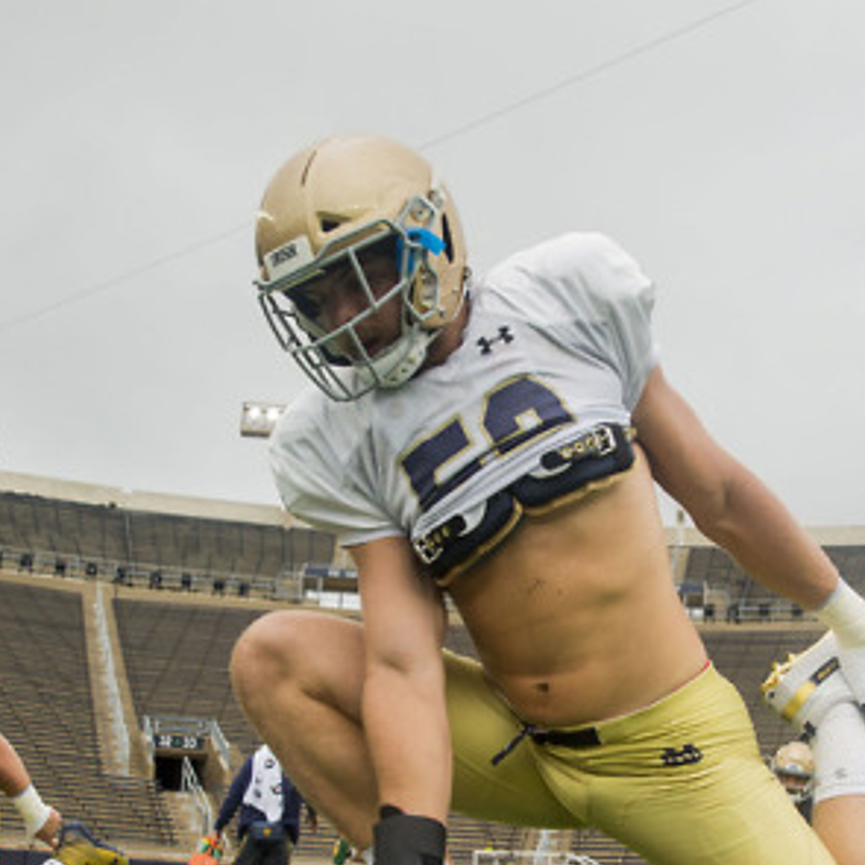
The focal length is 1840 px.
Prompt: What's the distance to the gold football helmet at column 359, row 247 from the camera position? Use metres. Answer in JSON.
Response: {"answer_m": 2.20}

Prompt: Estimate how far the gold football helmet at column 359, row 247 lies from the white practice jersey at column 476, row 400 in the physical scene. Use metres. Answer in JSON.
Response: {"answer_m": 0.25}

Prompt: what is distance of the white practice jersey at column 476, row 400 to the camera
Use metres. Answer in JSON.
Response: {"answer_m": 2.32}

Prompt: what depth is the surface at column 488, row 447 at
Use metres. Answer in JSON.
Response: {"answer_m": 2.30}

